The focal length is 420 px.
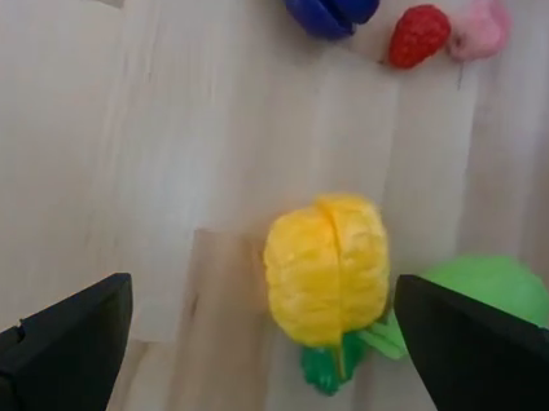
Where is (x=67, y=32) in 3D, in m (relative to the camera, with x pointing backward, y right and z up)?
(-0.158, -0.081, 0.068)

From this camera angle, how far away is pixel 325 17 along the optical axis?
6.85 inches

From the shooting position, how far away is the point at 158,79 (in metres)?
0.171

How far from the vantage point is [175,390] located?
6.67 inches

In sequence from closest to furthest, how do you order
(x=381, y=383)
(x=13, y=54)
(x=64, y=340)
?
(x=64, y=340)
(x=13, y=54)
(x=381, y=383)

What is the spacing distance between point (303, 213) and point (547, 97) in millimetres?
177

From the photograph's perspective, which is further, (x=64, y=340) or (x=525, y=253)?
(x=525, y=253)

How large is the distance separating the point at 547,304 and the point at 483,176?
0.073m

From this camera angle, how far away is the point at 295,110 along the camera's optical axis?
195 millimetres

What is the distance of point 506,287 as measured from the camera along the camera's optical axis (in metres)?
0.183

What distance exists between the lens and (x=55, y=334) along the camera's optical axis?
0.066 m

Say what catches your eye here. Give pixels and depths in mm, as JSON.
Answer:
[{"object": "table", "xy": [43, 150], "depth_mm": 153}, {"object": "yellow fruit", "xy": [324, 269], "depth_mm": 157}]

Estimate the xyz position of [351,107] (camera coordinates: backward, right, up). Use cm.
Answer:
(-20.6, 3.6, 4.6)

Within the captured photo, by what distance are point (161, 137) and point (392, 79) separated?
11.9 cm

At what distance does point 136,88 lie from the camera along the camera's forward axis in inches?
6.61

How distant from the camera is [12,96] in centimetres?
15.0

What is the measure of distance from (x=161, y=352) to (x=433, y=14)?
7.51 inches

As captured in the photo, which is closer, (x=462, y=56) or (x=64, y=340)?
(x=64, y=340)
